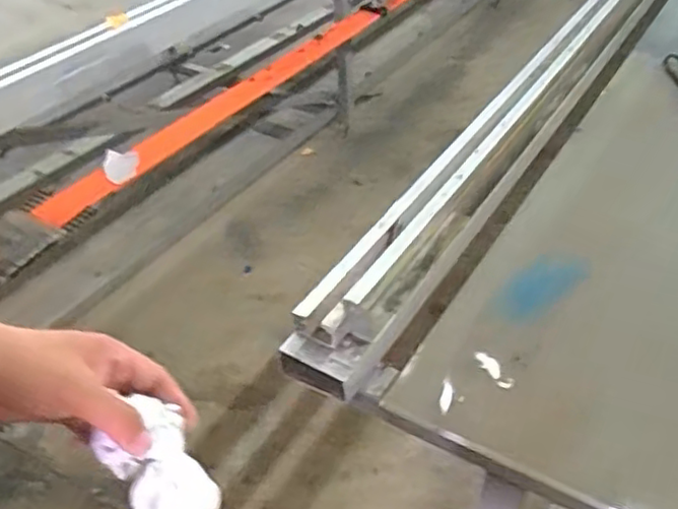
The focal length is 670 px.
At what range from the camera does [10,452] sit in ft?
5.188

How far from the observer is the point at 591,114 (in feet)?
3.278

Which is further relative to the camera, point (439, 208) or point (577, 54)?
point (577, 54)

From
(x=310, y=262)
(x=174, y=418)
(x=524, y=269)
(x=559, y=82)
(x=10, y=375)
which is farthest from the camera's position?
(x=310, y=262)

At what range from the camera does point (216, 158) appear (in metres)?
2.522

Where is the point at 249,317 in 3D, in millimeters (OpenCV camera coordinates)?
(-246, 176, 1869)

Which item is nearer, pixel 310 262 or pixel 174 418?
pixel 174 418

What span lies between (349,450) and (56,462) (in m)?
0.677

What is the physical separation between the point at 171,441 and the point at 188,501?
47mm

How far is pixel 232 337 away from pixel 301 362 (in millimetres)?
1186

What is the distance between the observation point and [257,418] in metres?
1.595

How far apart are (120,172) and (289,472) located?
0.743 m

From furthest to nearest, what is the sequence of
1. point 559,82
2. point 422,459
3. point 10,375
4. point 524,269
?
1. point 422,459
2. point 559,82
3. point 524,269
4. point 10,375

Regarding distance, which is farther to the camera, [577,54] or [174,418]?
[577,54]

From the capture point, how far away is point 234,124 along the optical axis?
2.742 meters

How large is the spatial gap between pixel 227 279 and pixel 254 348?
1.104ft

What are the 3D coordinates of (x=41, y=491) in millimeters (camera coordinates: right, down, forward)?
(-666, 532, 1530)

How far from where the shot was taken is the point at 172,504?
0.482 metres

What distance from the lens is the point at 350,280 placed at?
0.711 meters

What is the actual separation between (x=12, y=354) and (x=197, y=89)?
2.531 meters

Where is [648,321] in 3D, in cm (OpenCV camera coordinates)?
(33.6, 7.3, 70.0)

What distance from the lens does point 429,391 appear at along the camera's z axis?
626 millimetres

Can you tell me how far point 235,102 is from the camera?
1.761m
